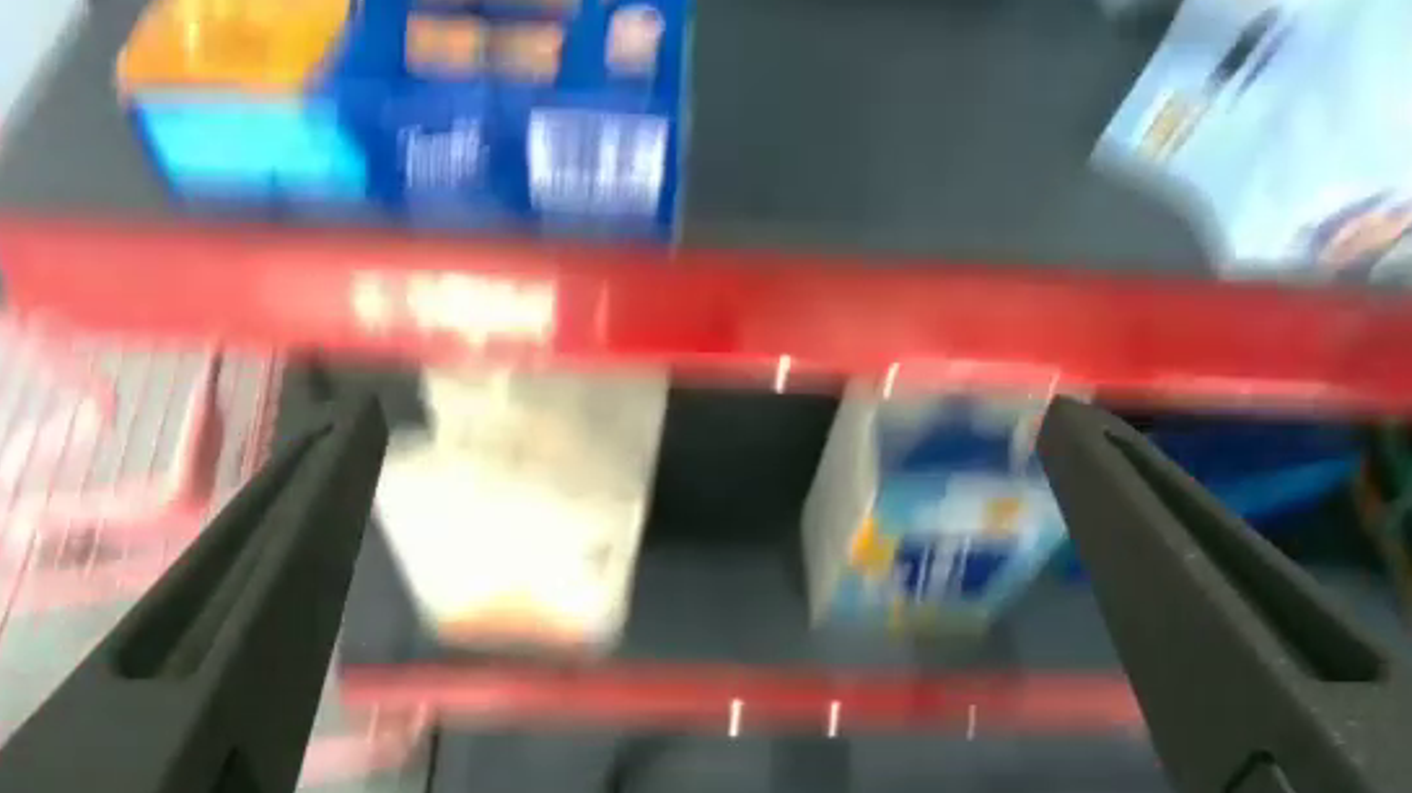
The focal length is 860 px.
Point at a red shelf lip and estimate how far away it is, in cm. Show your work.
Pixel: (755, 314)
Edges: (728, 373), (735, 251)
Size in the image = √((735 - 728)² + (373 - 251)²) = 122 px
Real size ≈ 4.0 cm
Depth = focal length × real size / size in the image = 860 × 4.0 / 122 = 28.2 cm
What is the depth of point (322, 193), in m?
0.262
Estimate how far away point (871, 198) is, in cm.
29.6
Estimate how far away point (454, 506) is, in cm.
52.3
